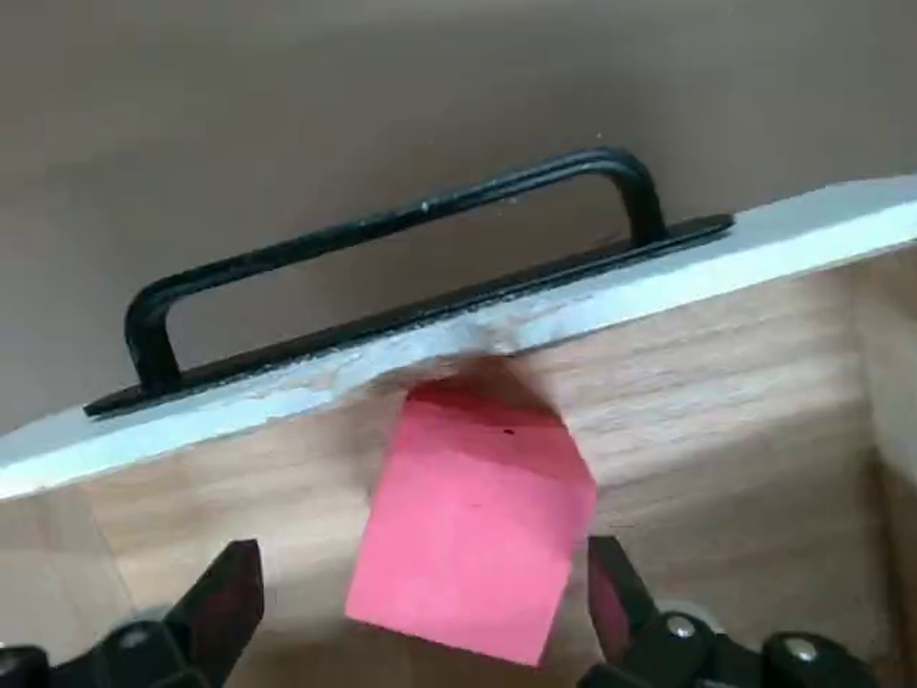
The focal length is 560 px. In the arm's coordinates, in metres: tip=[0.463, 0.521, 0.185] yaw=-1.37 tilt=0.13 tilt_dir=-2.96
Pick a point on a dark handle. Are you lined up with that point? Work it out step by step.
Dark handle: at (384, 225)
Spot straight below the gripper: (429, 540)
Offset right in the image ≈ -0.012 m
Offset up in the image ≈ 0.086 m
Image right, in the arm's axes = (cos(yaw), sin(yaw)) = (cos(-1.37), sin(-1.37)) = (0.199, -0.980)
Image up, in the arm's axes = (-sin(yaw), cos(yaw)) = (0.980, 0.199)
Move = offset right × image right + offset up × image up = -0.012 × (0.199, -0.980) + 0.086 × (0.980, 0.199) = (0.082, 0.029) m
Target = tip + move = (0.463, 0.521) + (0.082, 0.029) = (0.545, 0.550) m
Length of the move = √(0.082² + 0.029²) = 0.087 m
Lined up (within 0.02 m)? 0.087 ≥ 0.02, so no
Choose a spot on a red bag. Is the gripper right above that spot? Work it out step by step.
Red bag: at (473, 538)
Spot straight below the gripper: (429, 540)
Offset right in the image ≈ 0.013 m
Offset up in the image ≈ 0.003 m
Image right, in the arm's axes = (cos(yaw), sin(yaw)) = (cos(-1.37), sin(-1.37)) = (0.199, -0.980)
Image up, in the arm's axes = (-sin(yaw), cos(yaw)) = (0.980, 0.199)
Move = offset right × image right + offset up × image up = 0.013 × (0.199, -0.980) + 0.003 × (0.980, 0.199) = (0.006, -0.012) m
Target = tip + move = (0.463, 0.521) + (0.006, -0.012) = (0.469, 0.509) m
Length of the move = √(0.006² + (-0.012)²) = 0.013 m
Lined up (within 0.02 m)? 0.013 < 0.02, so yes
